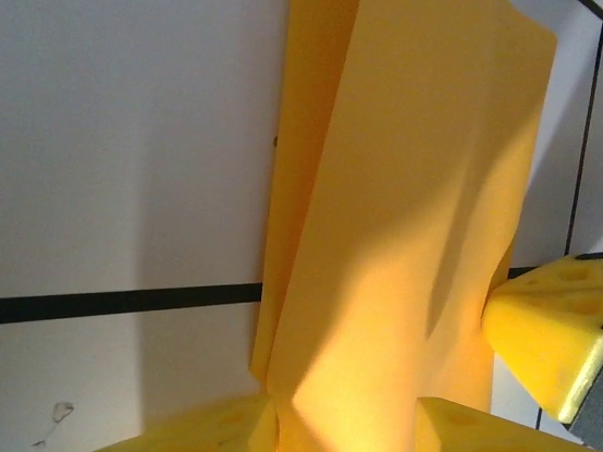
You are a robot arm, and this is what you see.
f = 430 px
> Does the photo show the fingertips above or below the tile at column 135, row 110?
below
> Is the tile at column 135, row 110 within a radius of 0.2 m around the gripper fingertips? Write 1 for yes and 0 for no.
1
